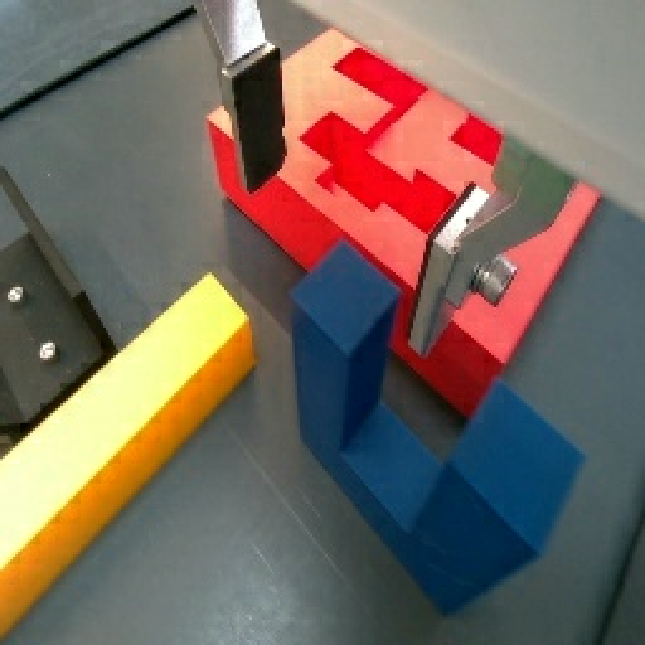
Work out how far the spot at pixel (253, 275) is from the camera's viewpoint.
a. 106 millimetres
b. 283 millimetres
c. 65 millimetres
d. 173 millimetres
b
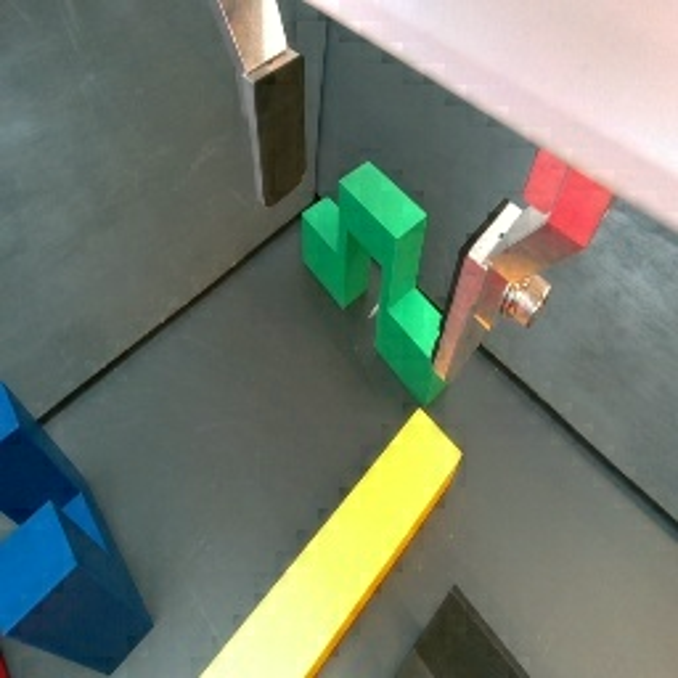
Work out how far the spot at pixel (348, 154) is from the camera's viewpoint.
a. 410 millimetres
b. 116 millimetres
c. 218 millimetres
a
